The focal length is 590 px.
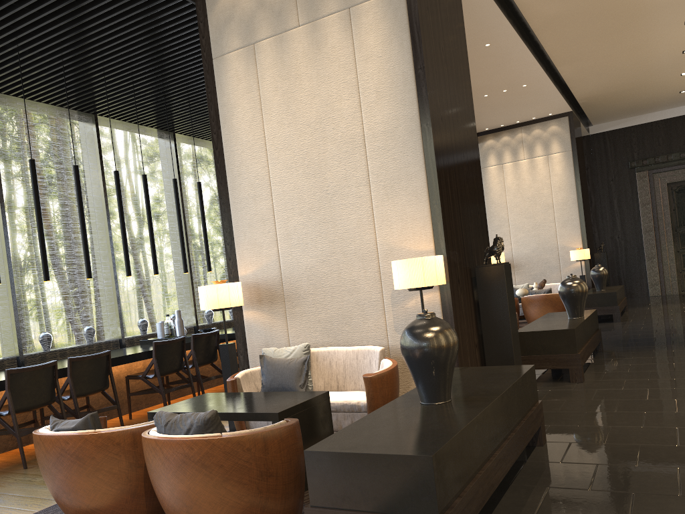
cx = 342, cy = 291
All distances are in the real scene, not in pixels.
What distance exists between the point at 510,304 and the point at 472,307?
1.01ft

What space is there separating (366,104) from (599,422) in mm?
2965

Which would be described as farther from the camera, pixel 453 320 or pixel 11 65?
pixel 11 65

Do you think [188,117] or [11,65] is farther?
[188,117]

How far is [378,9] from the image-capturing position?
4.62 meters

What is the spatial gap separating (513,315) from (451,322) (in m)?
0.72

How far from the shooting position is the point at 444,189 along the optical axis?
457 cm

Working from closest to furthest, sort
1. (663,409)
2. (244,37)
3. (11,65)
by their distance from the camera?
1. (663,409)
2. (244,37)
3. (11,65)

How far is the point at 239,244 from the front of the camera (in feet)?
17.8

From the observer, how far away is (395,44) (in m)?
4.57

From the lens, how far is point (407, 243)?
464 centimetres

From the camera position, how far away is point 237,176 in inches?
212

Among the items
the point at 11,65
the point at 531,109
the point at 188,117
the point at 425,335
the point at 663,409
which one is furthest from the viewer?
the point at 531,109

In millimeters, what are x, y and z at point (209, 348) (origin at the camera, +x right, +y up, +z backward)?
(-1573, -663, -6978)

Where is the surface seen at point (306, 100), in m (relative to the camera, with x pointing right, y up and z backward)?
(-0.31, 1.62, -4.99)

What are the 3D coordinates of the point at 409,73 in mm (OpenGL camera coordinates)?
(515, 1674, -4532)

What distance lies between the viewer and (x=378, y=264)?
188 inches

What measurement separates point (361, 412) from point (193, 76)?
5.10 metres

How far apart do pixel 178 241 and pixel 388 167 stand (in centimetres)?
570

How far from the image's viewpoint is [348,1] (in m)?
4.73

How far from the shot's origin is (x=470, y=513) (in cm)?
247

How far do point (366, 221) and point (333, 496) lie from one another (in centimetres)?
276

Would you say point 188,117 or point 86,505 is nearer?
point 86,505
